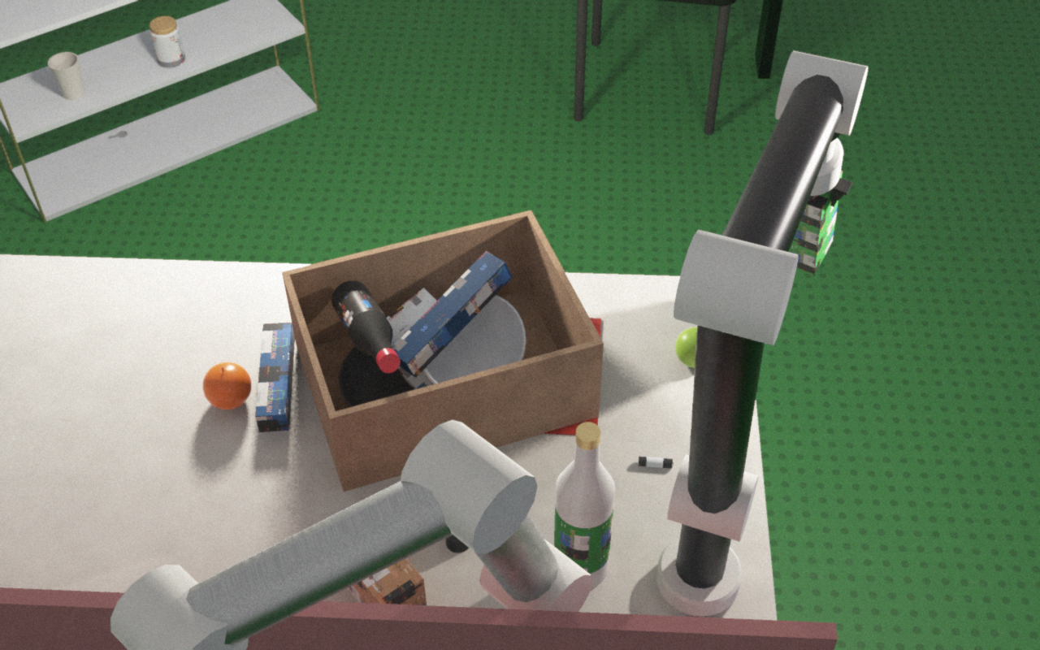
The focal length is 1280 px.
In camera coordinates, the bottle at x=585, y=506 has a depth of 1.6 m.
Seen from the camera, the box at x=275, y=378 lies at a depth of 2.0 m.
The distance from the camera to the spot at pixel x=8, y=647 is 1.5 m.
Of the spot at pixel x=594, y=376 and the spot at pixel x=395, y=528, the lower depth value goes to the spot at pixel x=395, y=528.
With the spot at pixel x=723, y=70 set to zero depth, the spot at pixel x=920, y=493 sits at -1.1 m.
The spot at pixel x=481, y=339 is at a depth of 1.9 m.
